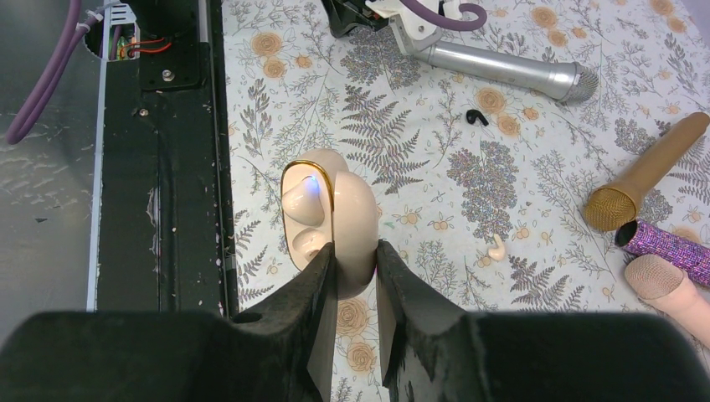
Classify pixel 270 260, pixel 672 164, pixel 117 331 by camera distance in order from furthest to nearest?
pixel 672 164
pixel 270 260
pixel 117 331

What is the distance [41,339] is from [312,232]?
0.11 metres

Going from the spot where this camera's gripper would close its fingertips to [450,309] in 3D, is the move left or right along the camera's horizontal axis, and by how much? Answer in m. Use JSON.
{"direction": "right", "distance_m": 0.021}

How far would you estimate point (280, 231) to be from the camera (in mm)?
395

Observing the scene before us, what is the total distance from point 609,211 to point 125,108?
22.23 inches

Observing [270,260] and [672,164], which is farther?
[672,164]

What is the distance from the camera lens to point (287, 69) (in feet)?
1.52

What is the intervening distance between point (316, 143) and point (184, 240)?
0.597 feet

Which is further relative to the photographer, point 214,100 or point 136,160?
point 214,100

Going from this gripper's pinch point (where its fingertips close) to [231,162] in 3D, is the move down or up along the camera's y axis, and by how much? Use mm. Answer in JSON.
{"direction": "up", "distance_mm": 67}

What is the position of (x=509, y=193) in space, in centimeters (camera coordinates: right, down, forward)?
(18.1, -1.4, 43.3)

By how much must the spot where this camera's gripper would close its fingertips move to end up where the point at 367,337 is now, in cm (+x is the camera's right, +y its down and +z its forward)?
(1.0, 11.6, 21.8)

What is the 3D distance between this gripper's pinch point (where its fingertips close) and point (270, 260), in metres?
0.26

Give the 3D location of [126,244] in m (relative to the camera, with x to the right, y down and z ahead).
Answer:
(-0.241, 0.041, 0.374)

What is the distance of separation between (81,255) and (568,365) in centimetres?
45.4

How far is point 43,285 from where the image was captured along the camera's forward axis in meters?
0.36

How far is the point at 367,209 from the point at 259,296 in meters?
0.28

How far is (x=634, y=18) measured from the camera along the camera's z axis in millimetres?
544

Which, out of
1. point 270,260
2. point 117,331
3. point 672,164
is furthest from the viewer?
point 672,164

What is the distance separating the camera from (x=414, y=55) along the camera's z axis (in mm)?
473

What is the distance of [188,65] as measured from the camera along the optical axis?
1.462 ft

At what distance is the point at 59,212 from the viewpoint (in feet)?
1.25

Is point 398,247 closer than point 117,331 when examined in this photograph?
No

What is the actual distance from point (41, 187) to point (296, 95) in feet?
0.98

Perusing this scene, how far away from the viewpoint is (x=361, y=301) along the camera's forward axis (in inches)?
14.89

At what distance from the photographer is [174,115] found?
0.43m

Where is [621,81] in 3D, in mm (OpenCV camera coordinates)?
(370, -173, 503)
